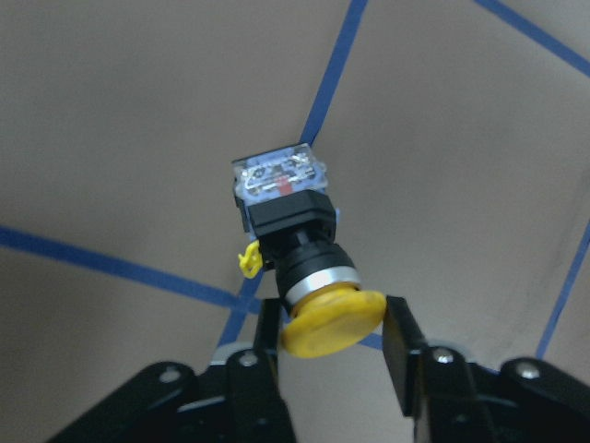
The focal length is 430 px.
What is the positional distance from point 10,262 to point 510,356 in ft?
1.154

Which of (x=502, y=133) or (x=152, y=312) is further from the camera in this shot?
(x=502, y=133)

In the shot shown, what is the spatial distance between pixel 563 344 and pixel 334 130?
0.925 feet

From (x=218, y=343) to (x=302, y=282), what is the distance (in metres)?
0.141

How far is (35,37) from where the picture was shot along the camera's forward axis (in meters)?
0.193

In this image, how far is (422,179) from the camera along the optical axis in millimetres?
276

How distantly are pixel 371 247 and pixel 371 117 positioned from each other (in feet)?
0.268

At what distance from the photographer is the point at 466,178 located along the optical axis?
287 mm

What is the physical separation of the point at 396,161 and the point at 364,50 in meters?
0.068

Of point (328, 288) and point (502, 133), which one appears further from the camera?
point (502, 133)

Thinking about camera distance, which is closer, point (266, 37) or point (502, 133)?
point (266, 37)

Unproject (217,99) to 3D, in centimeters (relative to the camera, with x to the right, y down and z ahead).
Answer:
(-4.4, -6.3, 22.4)

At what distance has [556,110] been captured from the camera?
0.295 meters

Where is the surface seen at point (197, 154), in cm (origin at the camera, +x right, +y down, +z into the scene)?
(-5.5, -3.4, 22.8)

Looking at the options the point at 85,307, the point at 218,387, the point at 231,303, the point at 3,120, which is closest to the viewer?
the point at 218,387

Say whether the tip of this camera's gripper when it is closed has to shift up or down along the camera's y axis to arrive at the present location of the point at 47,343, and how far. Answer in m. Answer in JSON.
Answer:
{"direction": "down", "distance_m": 0.028}

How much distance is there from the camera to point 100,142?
0.212 metres

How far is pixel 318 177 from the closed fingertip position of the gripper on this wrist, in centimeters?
5.6

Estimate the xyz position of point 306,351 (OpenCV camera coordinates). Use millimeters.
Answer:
(2, 44, 144)

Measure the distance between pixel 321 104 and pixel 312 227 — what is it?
0.353 feet

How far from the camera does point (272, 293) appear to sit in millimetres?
264

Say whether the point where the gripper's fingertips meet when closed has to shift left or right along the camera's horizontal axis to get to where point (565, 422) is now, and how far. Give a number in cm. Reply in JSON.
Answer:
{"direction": "right", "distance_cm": 4.3}

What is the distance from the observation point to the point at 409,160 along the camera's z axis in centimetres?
26.9

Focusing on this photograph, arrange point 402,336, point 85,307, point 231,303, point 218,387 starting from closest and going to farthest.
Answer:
point 218,387 < point 402,336 < point 85,307 < point 231,303

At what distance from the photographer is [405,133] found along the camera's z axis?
26.4cm

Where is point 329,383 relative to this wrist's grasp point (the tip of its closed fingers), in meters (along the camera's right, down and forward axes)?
(0.008, 0.074, 0.138)

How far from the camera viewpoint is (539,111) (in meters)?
0.291
